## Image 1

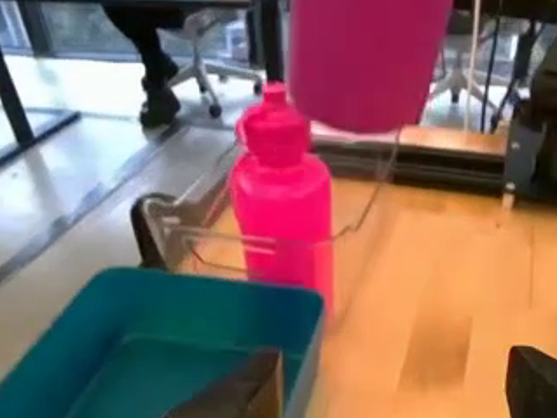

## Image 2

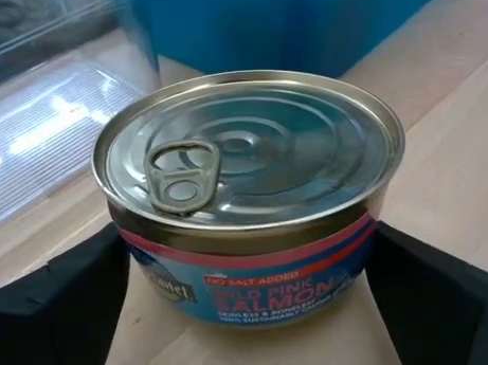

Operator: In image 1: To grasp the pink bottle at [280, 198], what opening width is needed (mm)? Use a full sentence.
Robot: The pink bottle at [280, 198] is approximately 71 mm in width.
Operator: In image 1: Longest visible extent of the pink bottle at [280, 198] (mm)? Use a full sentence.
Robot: The maximum extent of the pink bottle at [280, 198] is roughly 142 mm.
